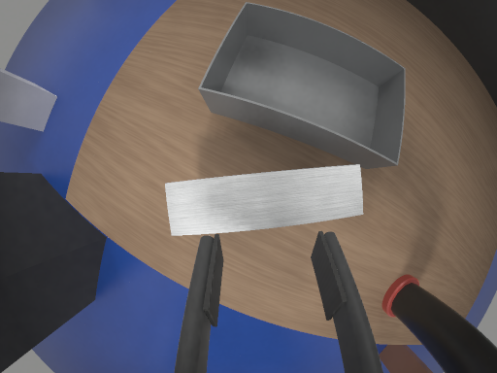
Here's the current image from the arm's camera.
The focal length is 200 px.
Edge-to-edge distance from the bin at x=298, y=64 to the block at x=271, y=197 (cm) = 3
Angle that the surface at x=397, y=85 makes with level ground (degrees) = 90
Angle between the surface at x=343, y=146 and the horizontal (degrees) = 90
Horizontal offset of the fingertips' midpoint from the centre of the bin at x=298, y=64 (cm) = 19
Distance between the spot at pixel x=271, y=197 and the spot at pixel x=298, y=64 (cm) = 23
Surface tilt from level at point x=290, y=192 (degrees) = 0
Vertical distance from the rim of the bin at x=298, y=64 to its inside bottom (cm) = 7
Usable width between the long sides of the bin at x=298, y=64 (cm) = 15
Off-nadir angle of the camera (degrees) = 1
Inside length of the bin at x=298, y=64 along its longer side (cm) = 24
